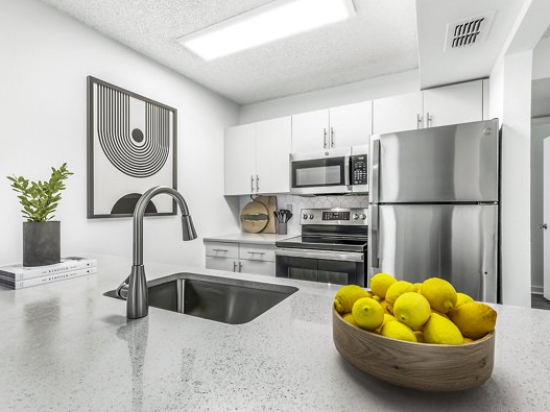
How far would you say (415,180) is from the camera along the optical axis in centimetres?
208

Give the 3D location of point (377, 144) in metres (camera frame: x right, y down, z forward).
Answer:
(0.76, -0.46, 2.22)

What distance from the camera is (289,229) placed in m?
3.52

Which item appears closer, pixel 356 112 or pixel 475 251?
pixel 475 251

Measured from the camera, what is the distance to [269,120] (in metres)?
3.32

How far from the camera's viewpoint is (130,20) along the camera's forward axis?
2.11m

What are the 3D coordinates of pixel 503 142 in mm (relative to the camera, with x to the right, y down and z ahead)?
(1512, -422, 1986)

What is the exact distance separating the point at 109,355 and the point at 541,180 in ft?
16.5

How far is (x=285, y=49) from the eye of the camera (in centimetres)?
252

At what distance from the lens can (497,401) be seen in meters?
0.49

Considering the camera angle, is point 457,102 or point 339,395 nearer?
point 339,395

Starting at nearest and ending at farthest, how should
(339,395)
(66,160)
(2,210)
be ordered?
(339,395), (2,210), (66,160)

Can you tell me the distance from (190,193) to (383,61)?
7.38 feet

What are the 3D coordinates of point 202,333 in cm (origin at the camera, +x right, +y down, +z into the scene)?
(-18, 32, 75)

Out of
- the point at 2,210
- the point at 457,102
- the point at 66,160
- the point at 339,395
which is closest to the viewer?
the point at 339,395

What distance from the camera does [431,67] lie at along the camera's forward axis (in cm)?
222

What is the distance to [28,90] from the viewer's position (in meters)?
1.85

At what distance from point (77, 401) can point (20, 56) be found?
2.18 meters

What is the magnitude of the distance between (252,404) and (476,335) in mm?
384

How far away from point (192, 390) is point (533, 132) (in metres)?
5.00

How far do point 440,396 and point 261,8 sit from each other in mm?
2206

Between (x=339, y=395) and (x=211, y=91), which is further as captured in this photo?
(x=211, y=91)

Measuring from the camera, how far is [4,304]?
0.99 m
